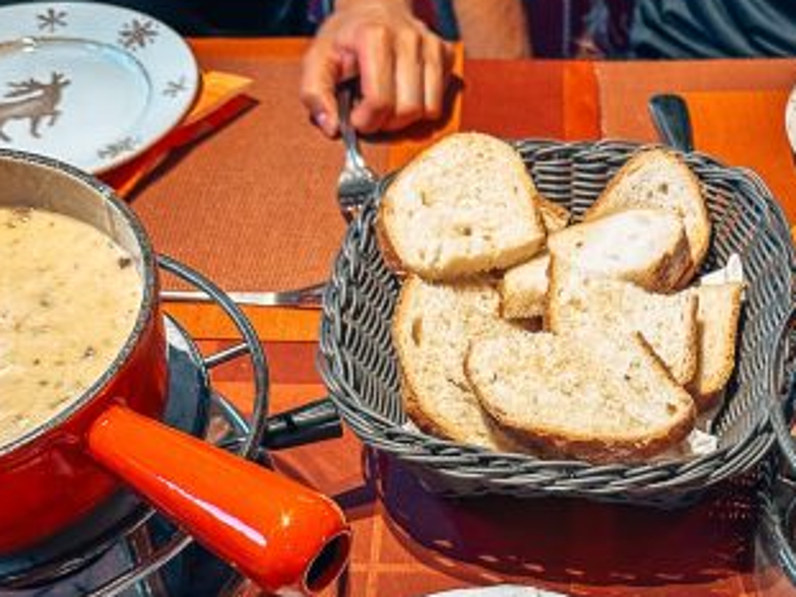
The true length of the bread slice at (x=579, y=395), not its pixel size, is 0.109 m.
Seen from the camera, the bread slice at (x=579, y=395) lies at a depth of 0.759 m.
